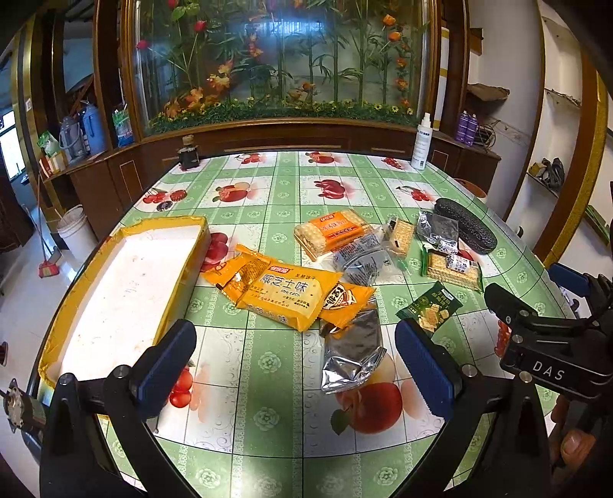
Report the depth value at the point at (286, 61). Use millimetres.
987 mm
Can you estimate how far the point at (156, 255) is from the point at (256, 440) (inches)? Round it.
12 in
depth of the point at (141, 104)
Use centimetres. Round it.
101 cm
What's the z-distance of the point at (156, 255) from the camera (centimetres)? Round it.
33 cm
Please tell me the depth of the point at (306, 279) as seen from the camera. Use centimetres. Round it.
25 cm
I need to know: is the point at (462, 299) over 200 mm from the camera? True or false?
true
